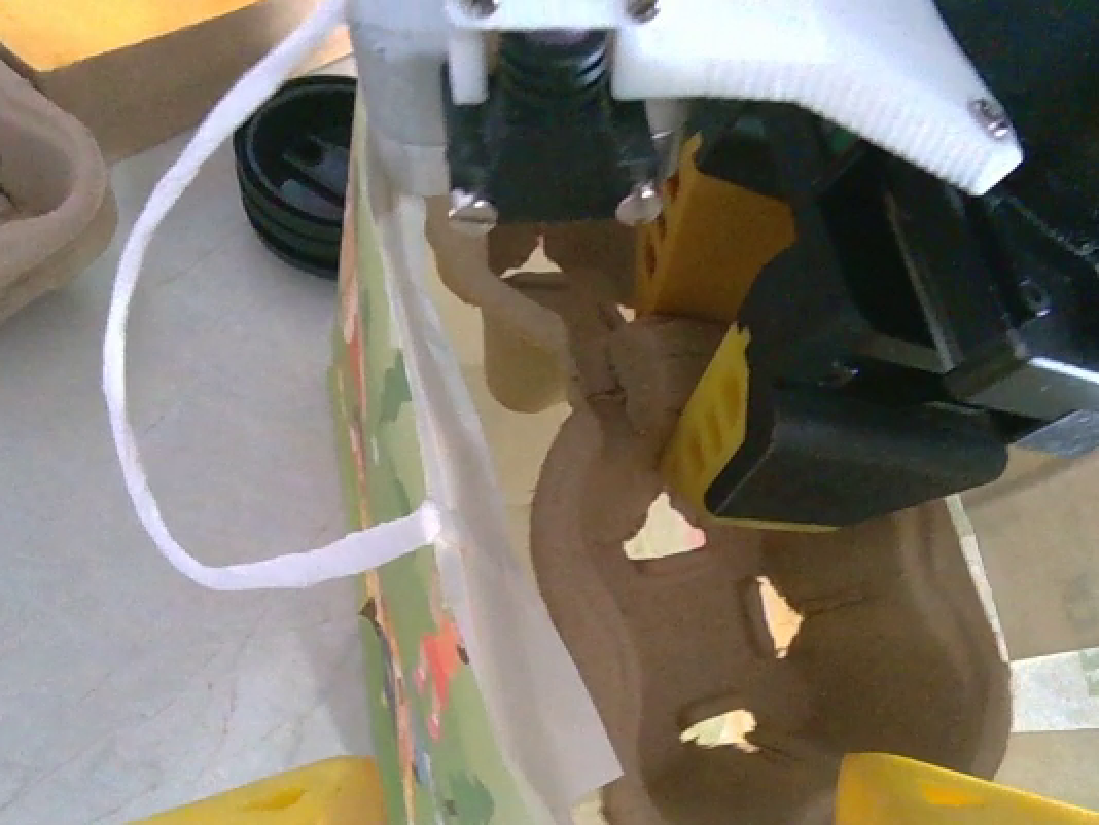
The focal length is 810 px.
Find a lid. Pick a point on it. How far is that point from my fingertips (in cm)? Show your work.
Where the fingertips would meet: at (608, 800), depth ~ 9.3 cm
Lid: at (295, 171), depth ~ 35.5 cm
Ahead = object depth - fingertip depth = 35.5 - 9.3 = 26.2 cm
Right of the fingertips ~ -13.6 cm
Down from the fingertips ~ -17.8 cm
Total distance = sqrt(ahead**2 + right**2 + down**2) = sqrt(26.2**2 + (-13.6)**2 + (-17.8)**2) = 34.5 cm
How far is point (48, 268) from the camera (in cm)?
28.7
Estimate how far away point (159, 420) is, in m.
0.333
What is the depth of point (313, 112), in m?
0.361
